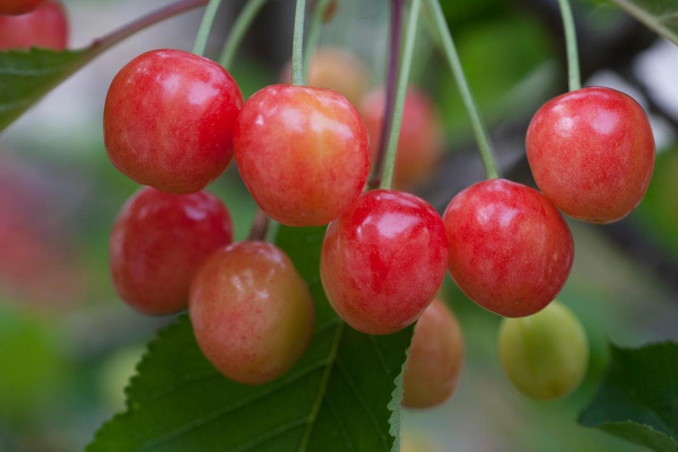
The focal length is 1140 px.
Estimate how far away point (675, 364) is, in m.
0.19
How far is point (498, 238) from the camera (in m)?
0.16
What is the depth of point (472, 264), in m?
0.16
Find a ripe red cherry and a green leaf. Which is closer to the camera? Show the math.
Ripe red cherry: pixel (171, 120), depth ≈ 15.4 cm
Green leaf: pixel (277, 408), depth ≈ 18.8 cm
Depths: 15.4 < 18.8
Answer: ripe red cherry
